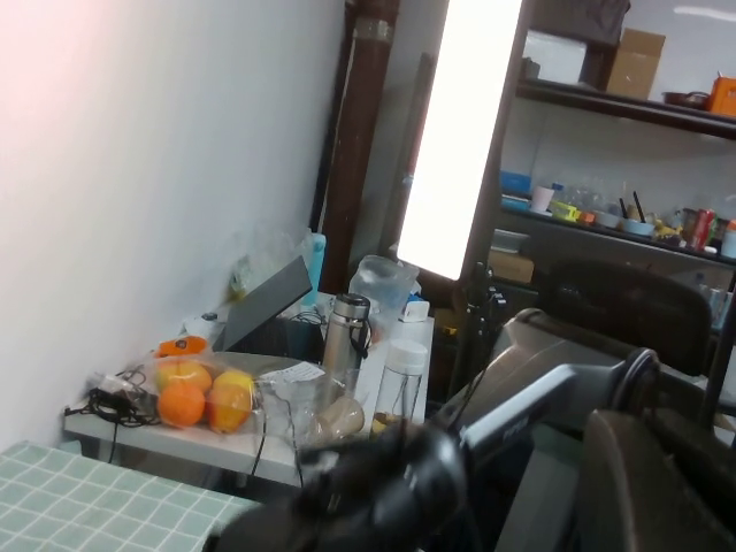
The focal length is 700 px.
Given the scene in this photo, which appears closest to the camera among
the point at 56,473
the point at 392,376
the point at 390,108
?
the point at 56,473

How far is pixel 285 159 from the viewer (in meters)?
2.042

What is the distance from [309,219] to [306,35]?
0.700m

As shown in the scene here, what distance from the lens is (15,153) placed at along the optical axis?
2.770 feet

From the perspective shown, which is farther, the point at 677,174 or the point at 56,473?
the point at 677,174

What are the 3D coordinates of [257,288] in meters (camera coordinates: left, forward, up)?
(0.274, 1.687, -0.012)

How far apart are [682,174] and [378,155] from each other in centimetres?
120.4

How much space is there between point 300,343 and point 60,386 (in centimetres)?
63.7

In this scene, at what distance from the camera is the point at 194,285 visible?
5.019 ft

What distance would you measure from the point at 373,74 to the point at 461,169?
1.278m

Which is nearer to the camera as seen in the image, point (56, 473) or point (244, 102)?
point (56, 473)

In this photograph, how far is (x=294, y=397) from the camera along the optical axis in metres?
1.200

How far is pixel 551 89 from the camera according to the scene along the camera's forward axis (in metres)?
2.627

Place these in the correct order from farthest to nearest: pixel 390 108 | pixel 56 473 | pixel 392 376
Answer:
pixel 390 108, pixel 392 376, pixel 56 473

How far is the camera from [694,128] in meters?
2.658

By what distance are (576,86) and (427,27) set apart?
0.613 m

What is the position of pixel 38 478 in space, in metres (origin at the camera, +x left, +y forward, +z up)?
(0.426, 0.906, -0.252)

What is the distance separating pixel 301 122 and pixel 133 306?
103.3cm

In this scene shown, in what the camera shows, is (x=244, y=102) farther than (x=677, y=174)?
No

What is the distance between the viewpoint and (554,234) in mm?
2776

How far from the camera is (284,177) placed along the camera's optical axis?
6.793 ft

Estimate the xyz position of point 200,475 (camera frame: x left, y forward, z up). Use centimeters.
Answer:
(26.6, 109.9, -30.1)

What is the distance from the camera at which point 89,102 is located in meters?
0.971
